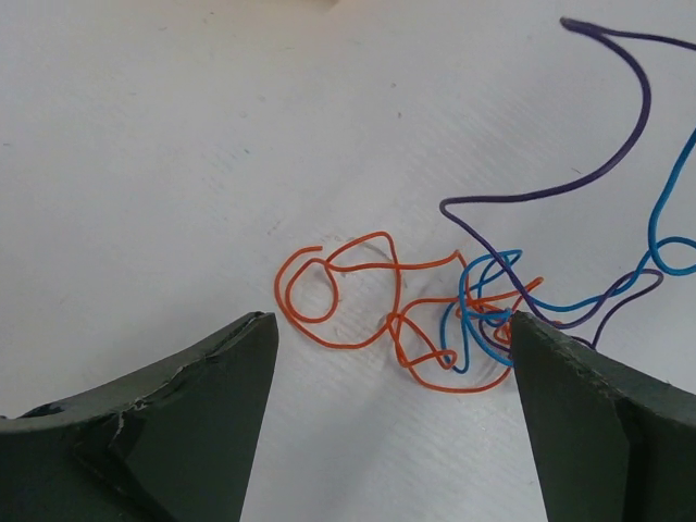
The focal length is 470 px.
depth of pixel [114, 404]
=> 8.0cm.
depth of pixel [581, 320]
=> 23.1cm.
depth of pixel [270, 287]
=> 21.1cm.
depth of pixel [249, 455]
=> 12.7cm.
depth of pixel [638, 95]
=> 26.6cm.
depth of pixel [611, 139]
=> 25.7cm.
